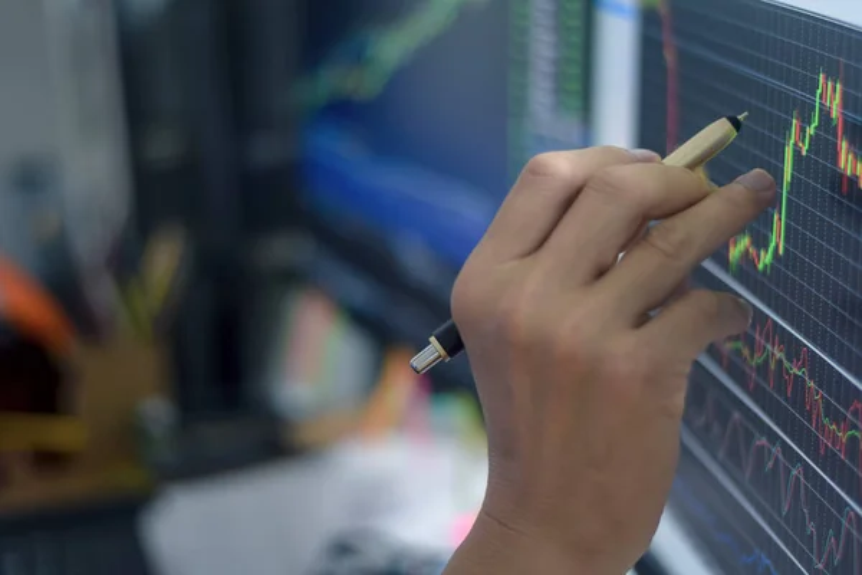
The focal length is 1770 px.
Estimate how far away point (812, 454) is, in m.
0.57
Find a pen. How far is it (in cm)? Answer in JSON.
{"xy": [680, 158], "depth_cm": 55.9}
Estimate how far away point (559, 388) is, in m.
0.53
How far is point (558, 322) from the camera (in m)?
0.53
